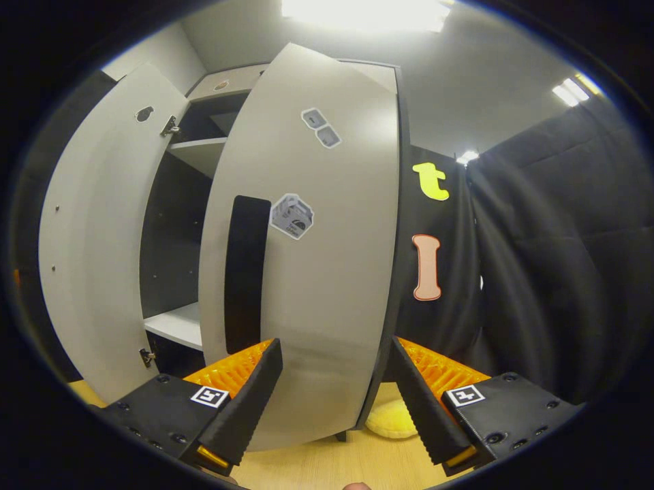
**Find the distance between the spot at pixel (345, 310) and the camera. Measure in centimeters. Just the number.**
27.8

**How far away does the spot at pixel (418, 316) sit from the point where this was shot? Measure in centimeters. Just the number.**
77.4

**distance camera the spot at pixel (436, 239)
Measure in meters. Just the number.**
0.837

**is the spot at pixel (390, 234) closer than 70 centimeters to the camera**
yes

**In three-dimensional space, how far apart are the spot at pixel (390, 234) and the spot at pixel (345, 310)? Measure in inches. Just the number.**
5.4

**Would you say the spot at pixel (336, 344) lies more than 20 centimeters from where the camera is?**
yes

